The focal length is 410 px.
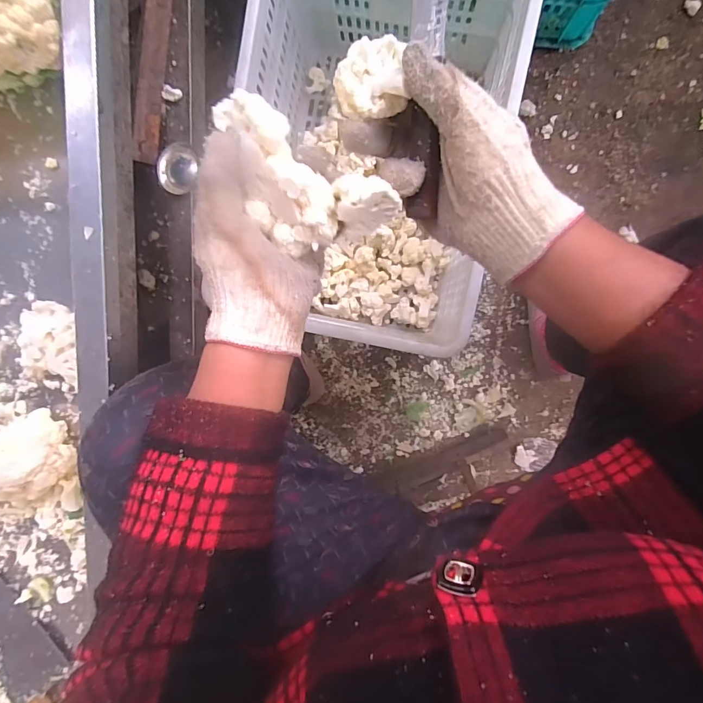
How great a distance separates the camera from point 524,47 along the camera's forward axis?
18.89 inches

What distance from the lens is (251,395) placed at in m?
0.281

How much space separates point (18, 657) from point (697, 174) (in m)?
1.217

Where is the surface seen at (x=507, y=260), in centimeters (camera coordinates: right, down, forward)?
(10.3, -6.0, 26.8)

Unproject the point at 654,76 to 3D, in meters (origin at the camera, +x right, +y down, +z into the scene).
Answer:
(0.521, -0.474, 0.704)

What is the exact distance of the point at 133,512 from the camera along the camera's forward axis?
27.4cm

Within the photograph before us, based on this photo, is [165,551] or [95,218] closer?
[165,551]

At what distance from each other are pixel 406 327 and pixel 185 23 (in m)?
0.550

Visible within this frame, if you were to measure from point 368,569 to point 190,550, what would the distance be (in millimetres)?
169

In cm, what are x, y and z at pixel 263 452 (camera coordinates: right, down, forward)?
(-6.1, 7.1, 28.6)

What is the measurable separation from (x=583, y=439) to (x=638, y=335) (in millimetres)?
177

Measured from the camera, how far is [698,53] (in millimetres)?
695

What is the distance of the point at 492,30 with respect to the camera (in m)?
0.617

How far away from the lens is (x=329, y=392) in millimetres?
806

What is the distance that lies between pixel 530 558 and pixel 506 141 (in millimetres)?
237

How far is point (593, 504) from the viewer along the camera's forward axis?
30.8 cm

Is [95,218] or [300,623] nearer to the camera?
[300,623]

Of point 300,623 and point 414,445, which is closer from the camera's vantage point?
point 300,623

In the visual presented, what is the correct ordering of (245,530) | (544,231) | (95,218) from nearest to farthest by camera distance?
1. (544,231)
2. (245,530)
3. (95,218)

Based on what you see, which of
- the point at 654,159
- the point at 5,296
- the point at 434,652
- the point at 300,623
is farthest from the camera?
the point at 654,159

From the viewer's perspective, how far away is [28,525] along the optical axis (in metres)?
0.471

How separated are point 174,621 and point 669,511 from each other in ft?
1.097

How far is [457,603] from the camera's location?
0.668 feet
